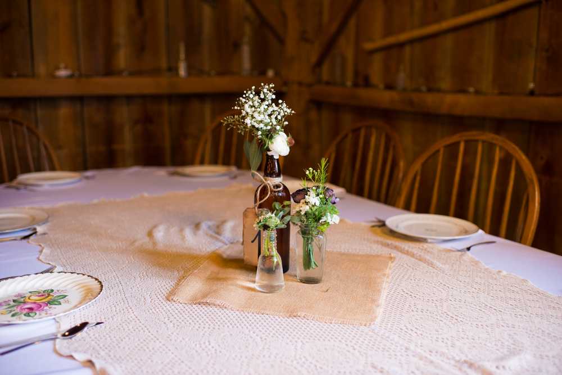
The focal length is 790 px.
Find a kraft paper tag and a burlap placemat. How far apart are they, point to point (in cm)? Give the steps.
Kraft paper tag: pixel (250, 238), depth ≈ 174.9 cm
Burlap placemat: pixel (297, 299), depth ≈ 158.4 cm
Gap in the image plane ≈ 15.1 cm
Depth gap = 174.9 - 158.4 = 16.5 cm
Distance = √(gap in the image plane² + depth gap²) = √(15.1² + 16.5²) = 22.4 cm
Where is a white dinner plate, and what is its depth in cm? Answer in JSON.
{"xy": [431, 226], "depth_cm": 205.3}
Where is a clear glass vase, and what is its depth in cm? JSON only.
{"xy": [270, 266], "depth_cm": 161.1}
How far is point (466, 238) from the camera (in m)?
1.948
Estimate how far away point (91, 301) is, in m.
1.546
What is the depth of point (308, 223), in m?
1.626
